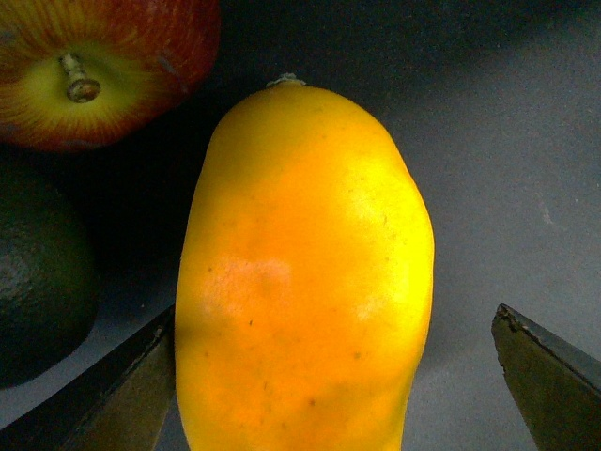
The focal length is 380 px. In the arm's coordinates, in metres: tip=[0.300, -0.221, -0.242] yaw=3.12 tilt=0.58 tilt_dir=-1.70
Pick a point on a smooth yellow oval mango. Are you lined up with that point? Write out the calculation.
Smooth yellow oval mango: at (301, 282)
Spot straight below the gripper: (330, 313)
Gap right in the image ≈ -0.010 m
Gap up in the image ≈ 0.010 m
Image right, in the arm's axes = (cos(yaw), sin(yaw)) = (cos(3.12), sin(3.12)) = (-1.000, 0.022)
Image up, in the arm's axes = (-sin(yaw), cos(yaw)) = (-0.022, -1.000)
Move = gap right × image right + gap up × image up = -0.010 × (-1.000, 0.022) + 0.010 × (-0.022, -1.000) = (0.010, -0.010) m
Target = tip + move = (0.300, -0.221) + (0.010, -0.010) = (0.310, -0.231) m
Length of the move = √(0.010² + (-0.010)²) = 0.014 m
Lined up (within 0.02 m)? 0.014 < 0.02, so yes
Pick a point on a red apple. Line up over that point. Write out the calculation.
Red apple: at (102, 66)
Spot straight below the gripper: (330, 313)
Gap right in the image ≈ -0.053 m
Gap up in the image ≈ 0.056 m
Image right, in the arm's axes = (cos(yaw), sin(yaw)) = (cos(3.12), sin(3.12)) = (-1.000, 0.022)
Image up, in the arm's axes = (-sin(yaw), cos(yaw)) = (-0.022, -1.000)
Move = gap right × image right + gap up × image up = -0.053 × (-1.000, 0.022) + 0.056 × (-0.022, -1.000) = (0.052, -0.057) m
Target = tip + move = (0.300, -0.221) + (0.052, -0.057) = (0.352, -0.278) m
Length of the move = √(0.052² + (-0.057)²) = 0.077 m
Already lined up (within 0.02 m)? 0.077 ≥ 0.02, so no
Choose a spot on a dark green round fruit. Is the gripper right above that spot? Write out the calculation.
Dark green round fruit: at (38, 272)
Spot straight below the gripper: (330, 313)
Gap right in the image ≈ -0.070 m
Gap up in the image ≈ 0.010 m
Image right, in the arm's axes = (cos(yaw), sin(yaw)) = (cos(3.12), sin(3.12)) = (-1.000, 0.022)
Image up, in the arm's axes = (-sin(yaw), cos(yaw)) = (-0.022, -1.000)
Move = gap right × image right + gap up × image up = -0.070 × (-1.000, 0.022) + 0.010 × (-0.022, -1.000) = (0.070, -0.012) m
Target = tip + move = (0.300, -0.221) + (0.070, -0.012) = (0.370, -0.233) m
Length of the move = √(0.070² + (-0.012)²) = 0.071 m
Lined up (within 0.02 m)? 0.071 ≥ 0.02, so no
